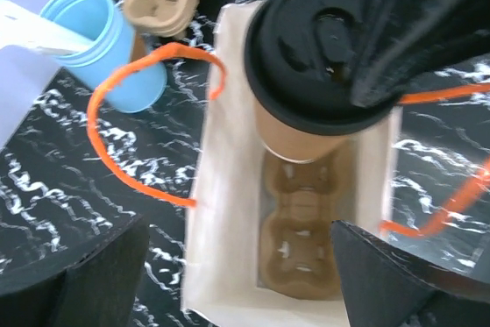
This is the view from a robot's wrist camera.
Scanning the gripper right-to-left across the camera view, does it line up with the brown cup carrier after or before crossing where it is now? Before
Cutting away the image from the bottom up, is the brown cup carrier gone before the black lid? Yes
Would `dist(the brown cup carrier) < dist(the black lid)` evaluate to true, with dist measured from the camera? No
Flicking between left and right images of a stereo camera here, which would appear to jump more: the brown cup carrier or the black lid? The black lid
